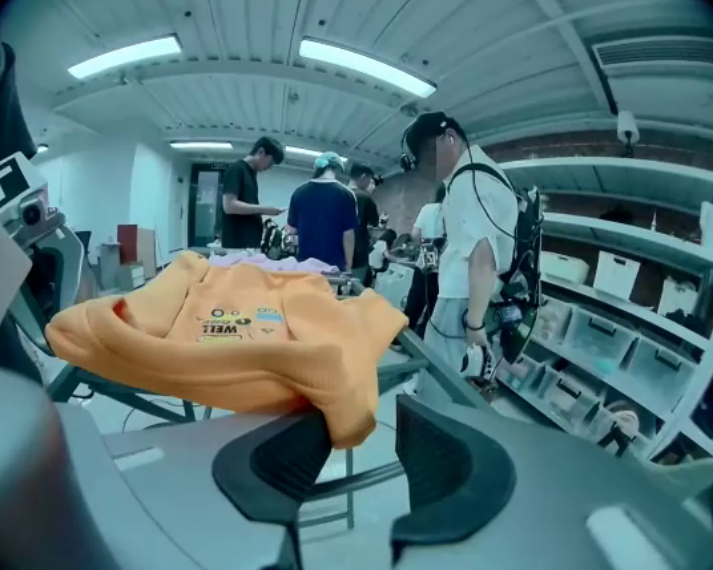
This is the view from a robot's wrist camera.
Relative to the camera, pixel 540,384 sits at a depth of 1038 mm.
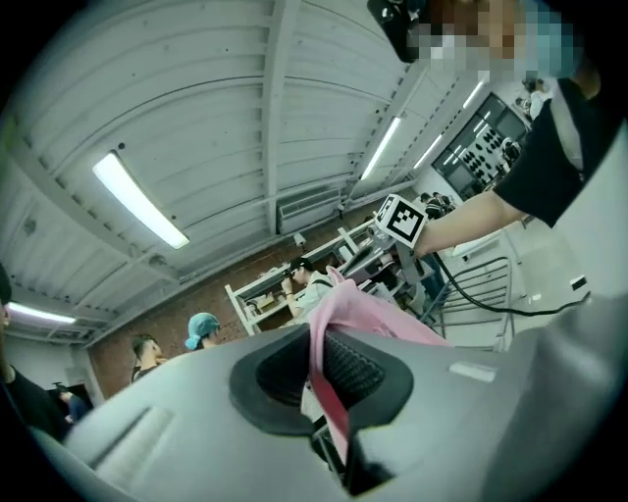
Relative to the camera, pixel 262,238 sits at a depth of 2753 mm.
